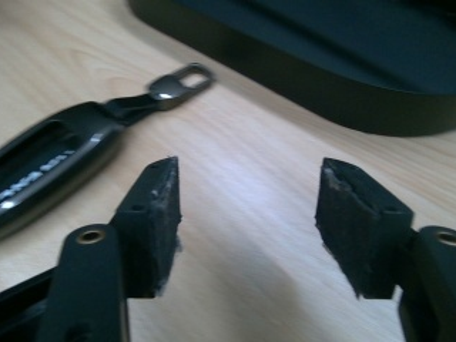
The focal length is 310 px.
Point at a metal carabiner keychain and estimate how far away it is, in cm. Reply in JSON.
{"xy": [37, 167], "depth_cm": 13.4}
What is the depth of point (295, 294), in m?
0.12
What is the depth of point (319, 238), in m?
0.13
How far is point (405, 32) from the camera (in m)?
0.21
